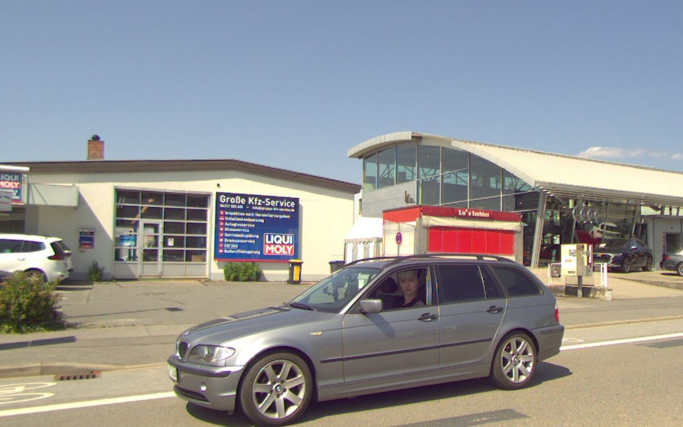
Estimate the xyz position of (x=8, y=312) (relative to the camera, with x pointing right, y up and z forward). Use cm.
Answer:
(-587, -169, 961)

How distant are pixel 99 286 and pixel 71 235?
13.2 feet

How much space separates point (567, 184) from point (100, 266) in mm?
23066

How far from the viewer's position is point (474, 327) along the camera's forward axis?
17.8 feet

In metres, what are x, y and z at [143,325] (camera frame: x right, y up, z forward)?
(-3.84, -2.09, 10.43)

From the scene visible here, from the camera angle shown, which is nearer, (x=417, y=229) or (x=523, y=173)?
(x=417, y=229)

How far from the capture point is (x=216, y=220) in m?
24.5

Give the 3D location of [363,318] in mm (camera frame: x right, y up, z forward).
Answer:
(210, -956, 4963)

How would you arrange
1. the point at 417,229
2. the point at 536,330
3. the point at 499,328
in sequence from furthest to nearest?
the point at 417,229 > the point at 536,330 > the point at 499,328

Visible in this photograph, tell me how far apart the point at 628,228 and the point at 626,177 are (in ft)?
12.6

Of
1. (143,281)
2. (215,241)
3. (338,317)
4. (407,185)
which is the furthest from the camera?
(407,185)

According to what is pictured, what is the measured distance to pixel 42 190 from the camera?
20.5 meters

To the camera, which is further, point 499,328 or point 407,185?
point 407,185

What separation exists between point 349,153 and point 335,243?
21181 millimetres

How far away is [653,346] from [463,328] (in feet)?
15.8

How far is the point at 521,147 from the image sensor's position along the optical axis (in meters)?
35.6

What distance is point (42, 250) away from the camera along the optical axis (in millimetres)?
17280

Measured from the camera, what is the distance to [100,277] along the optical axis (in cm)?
2227

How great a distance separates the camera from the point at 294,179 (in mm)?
26255

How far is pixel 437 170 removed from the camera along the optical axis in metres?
36.1

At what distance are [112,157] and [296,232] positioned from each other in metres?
8.64

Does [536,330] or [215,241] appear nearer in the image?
[536,330]

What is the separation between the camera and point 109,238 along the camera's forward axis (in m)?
22.8
